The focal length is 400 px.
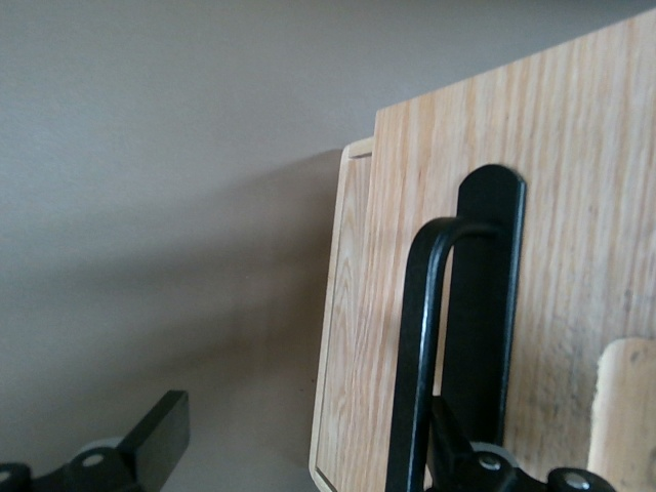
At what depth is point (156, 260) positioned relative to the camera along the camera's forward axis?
0.329 m

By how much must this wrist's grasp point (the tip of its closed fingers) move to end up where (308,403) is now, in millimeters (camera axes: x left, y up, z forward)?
(12, -106, 249)

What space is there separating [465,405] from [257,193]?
0.882ft

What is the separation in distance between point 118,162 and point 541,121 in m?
0.295

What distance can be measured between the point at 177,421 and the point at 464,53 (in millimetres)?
502

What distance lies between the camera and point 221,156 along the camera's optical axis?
350 millimetres

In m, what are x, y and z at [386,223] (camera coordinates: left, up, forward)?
(-0.032, 0.016, 0.231)

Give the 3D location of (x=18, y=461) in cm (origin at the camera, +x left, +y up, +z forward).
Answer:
(22.8, -15.4, 29.1)

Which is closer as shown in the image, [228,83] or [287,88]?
[228,83]

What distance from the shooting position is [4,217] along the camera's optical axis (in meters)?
0.278

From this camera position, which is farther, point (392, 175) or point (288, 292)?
point (288, 292)

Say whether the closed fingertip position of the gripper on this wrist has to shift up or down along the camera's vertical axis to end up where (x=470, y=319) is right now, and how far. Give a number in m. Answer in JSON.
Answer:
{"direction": "up", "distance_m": 0.024}

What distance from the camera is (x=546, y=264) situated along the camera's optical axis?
0.147 metres

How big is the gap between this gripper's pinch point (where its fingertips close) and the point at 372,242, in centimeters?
10.4

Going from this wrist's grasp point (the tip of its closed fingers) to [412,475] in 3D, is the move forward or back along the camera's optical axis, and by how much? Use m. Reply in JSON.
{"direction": "back", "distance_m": 0.039}

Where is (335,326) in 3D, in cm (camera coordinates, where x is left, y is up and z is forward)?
(-0.5, -7.3, 38.9)

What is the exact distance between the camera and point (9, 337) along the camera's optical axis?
0.282 meters

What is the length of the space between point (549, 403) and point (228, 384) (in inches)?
11.58

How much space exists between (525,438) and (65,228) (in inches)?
12.65

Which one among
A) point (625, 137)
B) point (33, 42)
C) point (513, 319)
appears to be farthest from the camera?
point (33, 42)

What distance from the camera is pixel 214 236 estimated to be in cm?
35.2

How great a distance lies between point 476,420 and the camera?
6.10 inches

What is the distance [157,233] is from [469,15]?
0.439 meters

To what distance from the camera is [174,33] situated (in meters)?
0.323

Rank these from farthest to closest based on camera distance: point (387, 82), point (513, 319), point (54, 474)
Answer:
1. point (387, 82)
2. point (513, 319)
3. point (54, 474)

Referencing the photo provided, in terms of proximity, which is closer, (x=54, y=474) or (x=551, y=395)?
(x=54, y=474)

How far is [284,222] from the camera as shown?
0.384 metres
